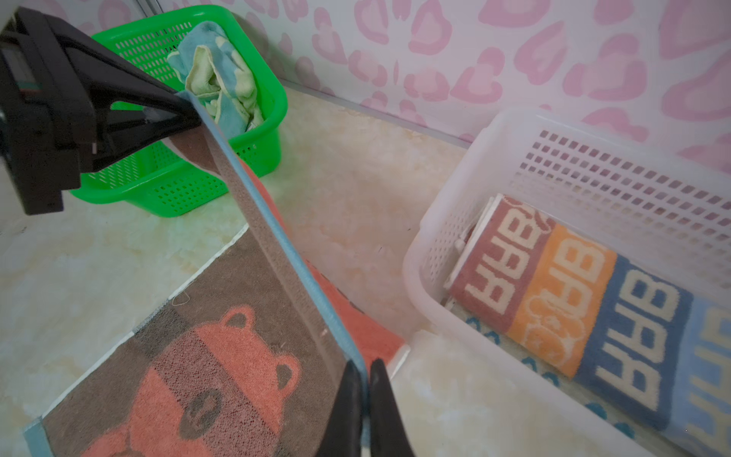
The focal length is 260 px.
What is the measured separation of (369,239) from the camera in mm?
340

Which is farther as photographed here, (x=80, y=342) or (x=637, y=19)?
(x=80, y=342)

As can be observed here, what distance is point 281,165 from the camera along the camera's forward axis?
406 mm

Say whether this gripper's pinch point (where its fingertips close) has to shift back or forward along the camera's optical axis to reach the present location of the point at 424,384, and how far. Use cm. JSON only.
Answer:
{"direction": "forward", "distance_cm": 16.6}

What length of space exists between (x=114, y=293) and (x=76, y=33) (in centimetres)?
29.4

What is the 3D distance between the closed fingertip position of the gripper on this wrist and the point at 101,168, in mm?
203

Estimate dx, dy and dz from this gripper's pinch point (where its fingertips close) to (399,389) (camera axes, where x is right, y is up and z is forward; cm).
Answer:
(3.7, -10.2, 16.5)

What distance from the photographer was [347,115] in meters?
0.46

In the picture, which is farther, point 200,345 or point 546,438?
point 200,345

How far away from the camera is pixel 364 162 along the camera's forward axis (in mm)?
403

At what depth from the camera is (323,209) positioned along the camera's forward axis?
1.197ft

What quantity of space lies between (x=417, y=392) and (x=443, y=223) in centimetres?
16.2

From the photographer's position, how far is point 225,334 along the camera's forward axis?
29.0 cm

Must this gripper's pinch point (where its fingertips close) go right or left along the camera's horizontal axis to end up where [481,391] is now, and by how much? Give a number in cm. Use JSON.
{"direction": "right", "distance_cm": 11.9}

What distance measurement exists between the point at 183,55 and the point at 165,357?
1.447 feet

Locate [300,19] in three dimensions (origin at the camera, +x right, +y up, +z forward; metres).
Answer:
(-0.105, 0.329, 0.430)

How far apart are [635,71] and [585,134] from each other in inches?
3.64

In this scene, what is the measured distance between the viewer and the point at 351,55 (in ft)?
1.42

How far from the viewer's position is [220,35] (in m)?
0.45

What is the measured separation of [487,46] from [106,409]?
22.89 inches

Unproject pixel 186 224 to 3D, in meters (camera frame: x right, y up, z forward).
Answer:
(-0.251, 0.005, 0.362)

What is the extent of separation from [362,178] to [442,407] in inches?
11.21

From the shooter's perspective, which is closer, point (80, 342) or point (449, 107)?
point (80, 342)

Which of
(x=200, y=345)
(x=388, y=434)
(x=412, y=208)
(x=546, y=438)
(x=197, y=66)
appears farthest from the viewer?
(x=197, y=66)

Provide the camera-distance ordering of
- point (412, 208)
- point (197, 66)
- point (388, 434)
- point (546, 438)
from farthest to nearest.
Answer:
point (197, 66) > point (412, 208) > point (546, 438) > point (388, 434)

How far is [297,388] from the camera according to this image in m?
0.26

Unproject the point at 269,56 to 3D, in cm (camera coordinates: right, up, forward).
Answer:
(-19.2, 32.8, 52.1)
